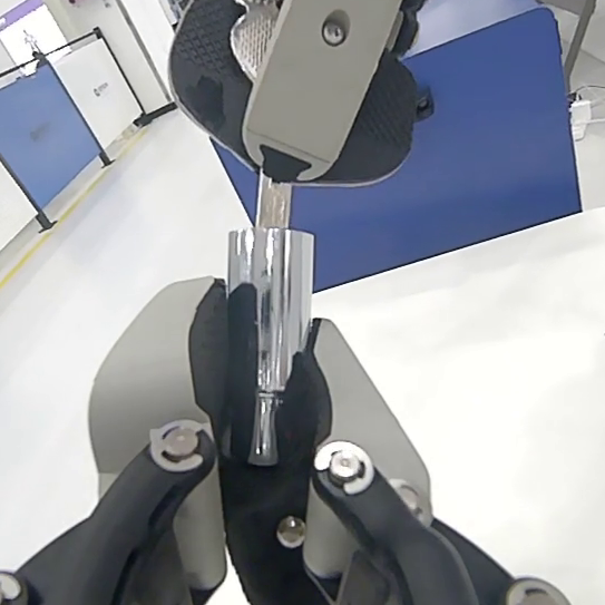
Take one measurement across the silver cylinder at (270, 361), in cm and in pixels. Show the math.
Actual size ≈ 5.1 cm
Opposite edges: (270, 227), (270, 464)
Size in pixels = 464 - 227 = 237 px
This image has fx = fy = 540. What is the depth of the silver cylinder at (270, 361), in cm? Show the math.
Depth = focal length · actual size / size in pixels = 540 · 5.1 / 237 = 11.6 cm
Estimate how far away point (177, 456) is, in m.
0.09
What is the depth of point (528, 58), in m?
0.55
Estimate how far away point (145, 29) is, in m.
5.57
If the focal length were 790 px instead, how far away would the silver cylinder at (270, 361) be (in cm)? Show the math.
Depth = focal length · actual size / size in pixels = 790 · 5.1 / 237 = 17.0 cm
